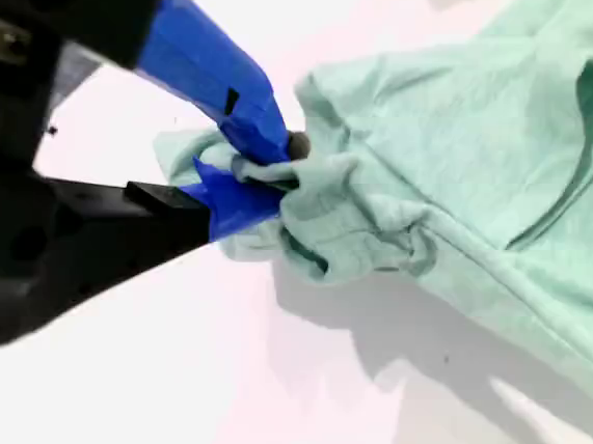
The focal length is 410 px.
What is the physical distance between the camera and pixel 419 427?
0.430 ft

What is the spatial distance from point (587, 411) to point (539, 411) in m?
0.01

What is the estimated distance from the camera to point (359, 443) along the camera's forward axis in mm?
144

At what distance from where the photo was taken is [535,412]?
0.362 feet

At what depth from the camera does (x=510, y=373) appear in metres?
0.12

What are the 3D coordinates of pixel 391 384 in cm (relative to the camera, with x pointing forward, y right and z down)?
(14.2, 3.3, 5.7)

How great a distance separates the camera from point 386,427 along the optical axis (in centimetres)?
13.9

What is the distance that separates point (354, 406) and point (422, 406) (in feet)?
0.09

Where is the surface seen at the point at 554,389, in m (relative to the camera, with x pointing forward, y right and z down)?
(0.109, 0.070, 0.046)

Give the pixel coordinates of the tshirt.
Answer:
(465, 154)

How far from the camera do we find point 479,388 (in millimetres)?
122

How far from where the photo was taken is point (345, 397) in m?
0.15

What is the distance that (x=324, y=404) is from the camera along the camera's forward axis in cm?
15.9

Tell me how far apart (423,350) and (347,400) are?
0.119 feet
